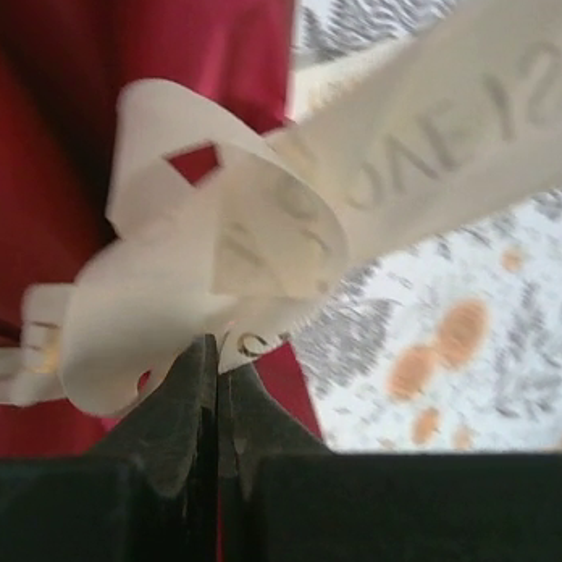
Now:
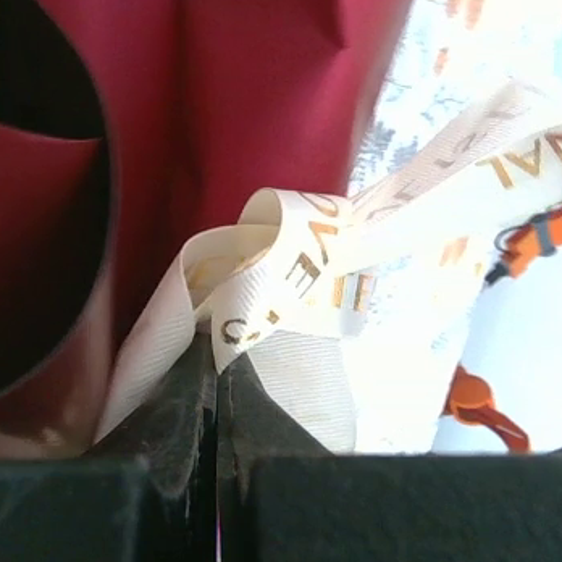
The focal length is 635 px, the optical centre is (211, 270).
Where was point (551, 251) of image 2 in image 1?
out of view
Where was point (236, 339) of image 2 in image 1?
moved
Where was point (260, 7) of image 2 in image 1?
out of view
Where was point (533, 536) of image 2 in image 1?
on the gripper
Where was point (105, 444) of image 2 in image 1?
on the gripper
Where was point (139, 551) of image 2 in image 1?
on the gripper
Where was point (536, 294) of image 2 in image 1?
out of view
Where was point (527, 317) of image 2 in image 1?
out of view
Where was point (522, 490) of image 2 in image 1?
on the gripper
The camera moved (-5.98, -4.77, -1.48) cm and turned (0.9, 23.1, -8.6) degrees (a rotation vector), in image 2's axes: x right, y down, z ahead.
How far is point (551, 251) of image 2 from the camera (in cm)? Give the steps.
Same point in image 1: out of view, so can't triangulate
Estimated depth ≈ 69.5 cm
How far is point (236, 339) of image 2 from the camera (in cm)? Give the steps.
Same point in image 1: it moved, so can't triangulate
Estimated depth ≈ 11.5 cm
